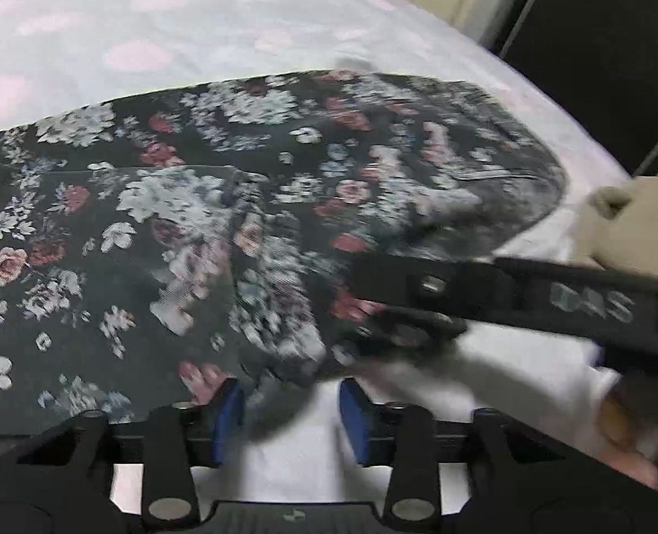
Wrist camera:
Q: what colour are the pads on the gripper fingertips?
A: blue
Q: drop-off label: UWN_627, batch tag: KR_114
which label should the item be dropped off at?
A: It should go to UWN_627.
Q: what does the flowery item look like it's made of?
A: thin fabric
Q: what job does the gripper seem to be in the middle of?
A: It looks like it's folding or handling a piece of floral clothing.
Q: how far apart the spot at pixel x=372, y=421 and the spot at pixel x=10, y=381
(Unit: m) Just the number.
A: 0.138
